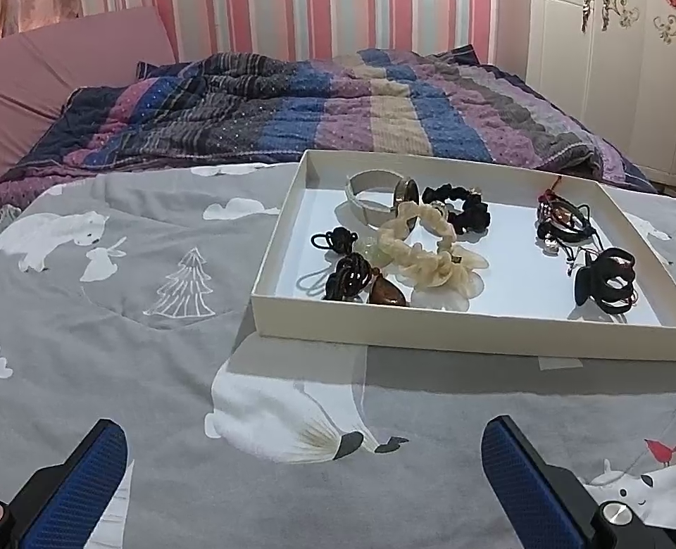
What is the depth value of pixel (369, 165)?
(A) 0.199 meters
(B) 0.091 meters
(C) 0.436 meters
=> C
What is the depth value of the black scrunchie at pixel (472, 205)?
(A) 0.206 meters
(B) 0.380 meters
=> B
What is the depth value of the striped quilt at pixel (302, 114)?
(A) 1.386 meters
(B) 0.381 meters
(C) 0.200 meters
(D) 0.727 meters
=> A
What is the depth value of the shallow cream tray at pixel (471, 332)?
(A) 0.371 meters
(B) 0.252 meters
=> B
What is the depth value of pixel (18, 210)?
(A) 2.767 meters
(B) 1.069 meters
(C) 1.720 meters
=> B
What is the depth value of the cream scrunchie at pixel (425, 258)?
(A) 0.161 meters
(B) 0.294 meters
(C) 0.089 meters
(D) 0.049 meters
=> B
